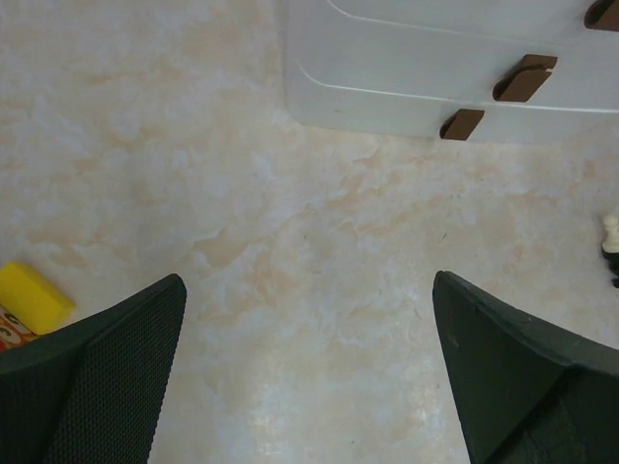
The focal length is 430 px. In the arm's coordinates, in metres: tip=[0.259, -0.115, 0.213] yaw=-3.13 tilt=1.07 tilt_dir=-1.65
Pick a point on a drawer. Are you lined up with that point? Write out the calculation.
Drawer: at (530, 15)
Spot straight below the gripper: (268, 297)
Error right in the image: about 0.118 m
Error up in the image: about 0.139 m
Image right, in the arm's axes = (cos(yaw), sin(yaw)) = (cos(-3.13), sin(-3.13)) = (-1.000, -0.012)
Image up, in the arm's axes = (-sin(yaw), cos(yaw)) = (0.012, -1.000)
Move = error right * image right + error up * image up = 0.118 * (-1.000, -0.012) + 0.139 * (0.012, -1.000) = (-0.116, -0.140) m
Target = tip + move = (0.259, -0.115) + (-0.116, -0.140) = (0.143, -0.255) m
Length of the move = sqrt((-0.116)^2 + (-0.140)^2) = 0.182 m
Lined up (within 0.02 m)? 0.182 >= 0.02, so no
